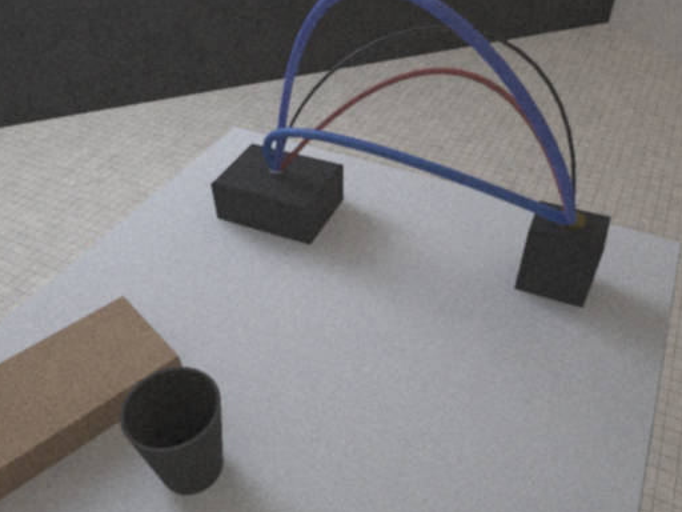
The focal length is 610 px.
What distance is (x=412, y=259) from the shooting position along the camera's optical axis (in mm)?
687

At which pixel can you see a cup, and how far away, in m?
(173, 422), 0.502 m

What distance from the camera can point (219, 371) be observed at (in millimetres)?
577

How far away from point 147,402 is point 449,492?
0.249 m

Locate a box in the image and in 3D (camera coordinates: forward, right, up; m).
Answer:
(8, 424), at (0.499, -0.273, -0.139)

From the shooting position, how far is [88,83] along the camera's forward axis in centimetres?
261.2

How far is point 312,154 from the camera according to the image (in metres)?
0.851

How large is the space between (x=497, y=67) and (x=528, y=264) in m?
0.250

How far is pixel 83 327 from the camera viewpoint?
1.891ft

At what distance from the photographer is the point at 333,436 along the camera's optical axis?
0.523 meters

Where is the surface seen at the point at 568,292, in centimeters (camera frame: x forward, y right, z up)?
(62.0, 23.0, -3.7)

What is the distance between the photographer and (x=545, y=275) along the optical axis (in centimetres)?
61.8

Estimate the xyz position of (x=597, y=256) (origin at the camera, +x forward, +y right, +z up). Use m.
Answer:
(0.579, 0.242, -0.001)

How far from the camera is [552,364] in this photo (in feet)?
1.886
